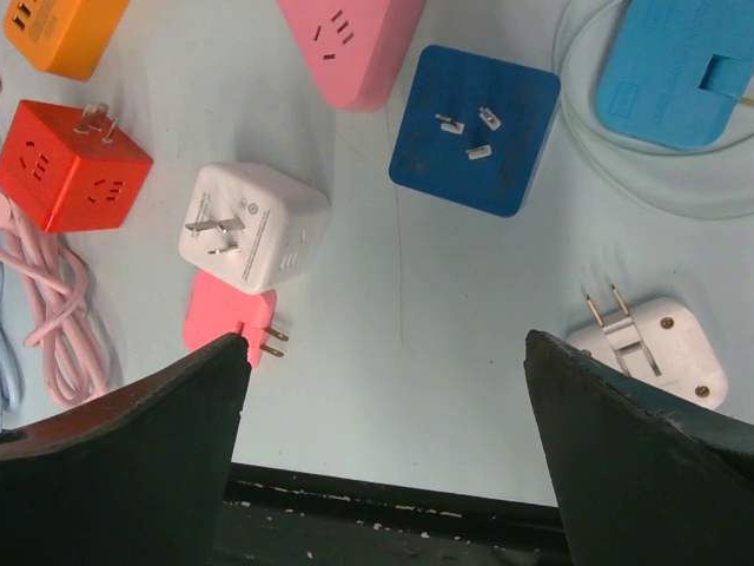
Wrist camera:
Starting at the red cube adapter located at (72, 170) in the picture, which horizontal direction leads toward the pink power strip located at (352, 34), right or left? Return JSON. -> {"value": "right"}
Copying the photo's arrangement of the pink power strip and the red cube adapter onto a shelf, which side would the pink power strip occupy, left or right? Return JSON. -> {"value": "right"}
With a dark bar growing down from the image's top, would the red cube adapter stay uncovered longer than the pink power strip? Return JSON. -> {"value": "yes"}
Taking image rows numbered from the bottom, is the row of the red cube adapter minus the row of the pink power strip negative or positive? Return JSON. -> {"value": "negative"}
